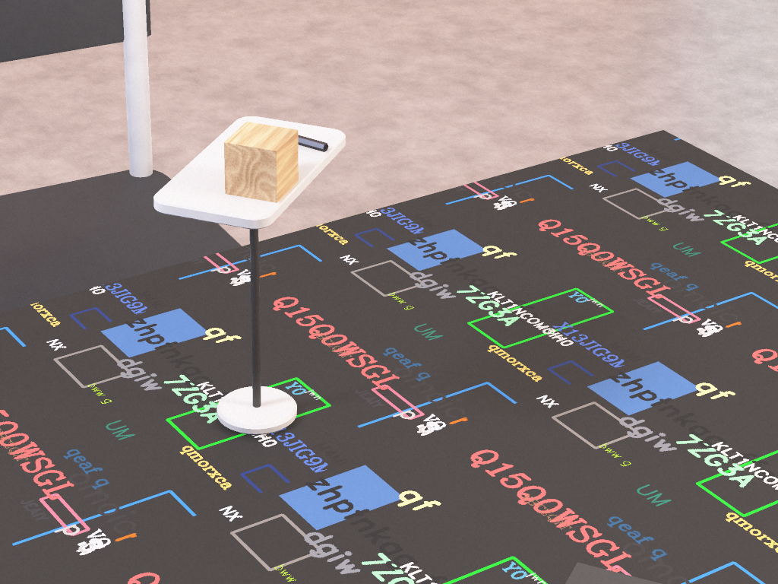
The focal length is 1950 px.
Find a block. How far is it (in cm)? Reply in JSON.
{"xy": [261, 162], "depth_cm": 124.7}
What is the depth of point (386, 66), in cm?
392.9
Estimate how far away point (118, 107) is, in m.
3.72
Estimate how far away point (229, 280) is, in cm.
158.3
